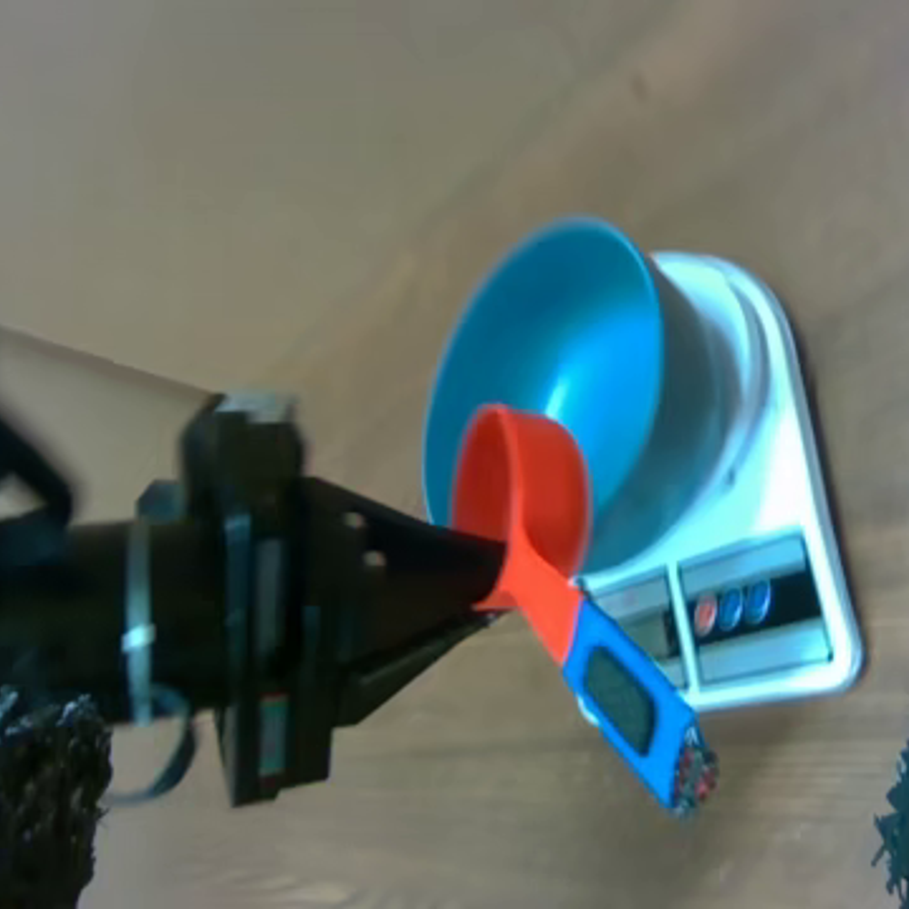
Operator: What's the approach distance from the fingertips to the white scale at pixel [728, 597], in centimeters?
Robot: 22.6 cm.
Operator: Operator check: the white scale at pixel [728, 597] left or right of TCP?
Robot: Right.
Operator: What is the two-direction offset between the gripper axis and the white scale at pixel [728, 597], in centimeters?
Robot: Right by 9.3 cm and down by 13.5 cm.
